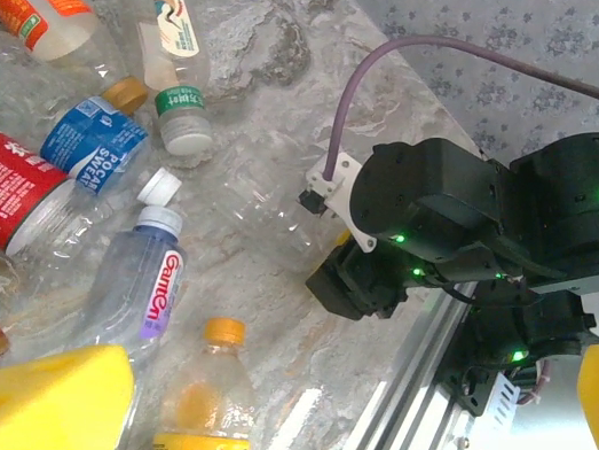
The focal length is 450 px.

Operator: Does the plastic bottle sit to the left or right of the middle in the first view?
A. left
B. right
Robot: A
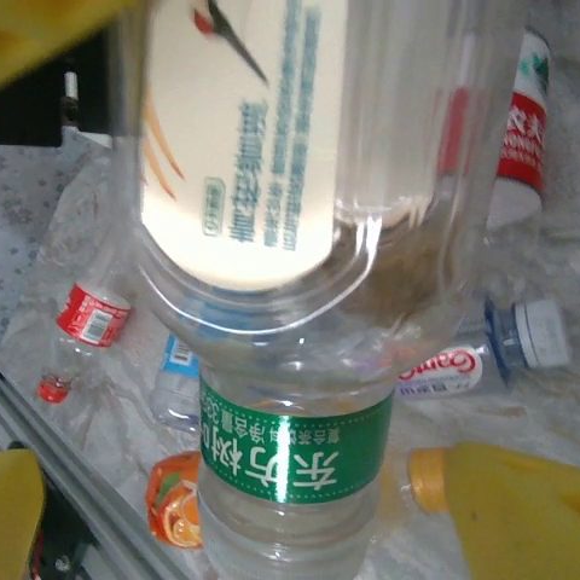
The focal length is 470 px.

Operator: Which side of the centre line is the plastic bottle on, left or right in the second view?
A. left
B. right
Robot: B
